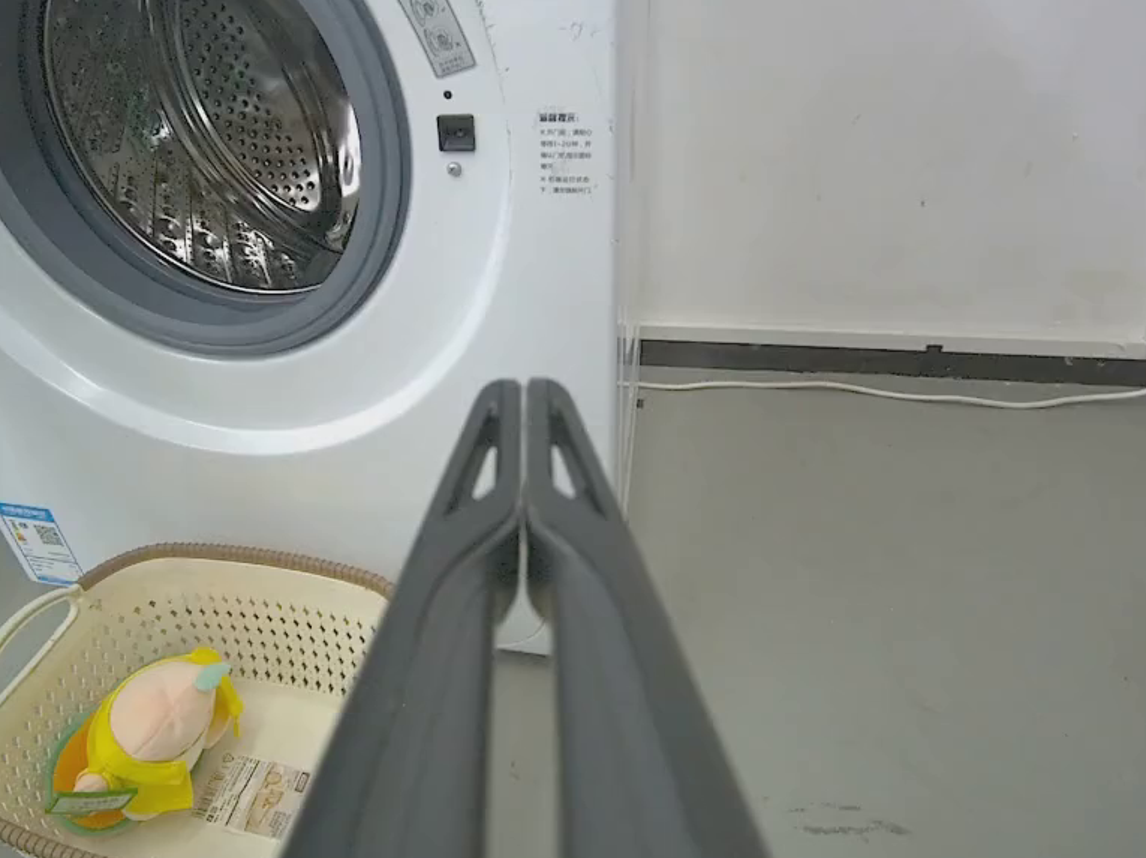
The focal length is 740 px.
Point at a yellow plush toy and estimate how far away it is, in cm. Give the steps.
Pixel: (167, 715)
Edge pixels: (101, 702), (191, 781)
Apparent size = √((191 − 101)² + (781 − 702)²) = 120 px
Actual size ≈ 8.4 cm
Depth = focal length × actual size ÷ apparent size = 740 × 8.4 ÷ 120 = 51.8 cm
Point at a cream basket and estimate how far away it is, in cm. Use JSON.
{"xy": [273, 607], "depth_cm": 61.7}
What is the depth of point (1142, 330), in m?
0.91
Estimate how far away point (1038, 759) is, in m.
0.56
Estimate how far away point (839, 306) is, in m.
0.97
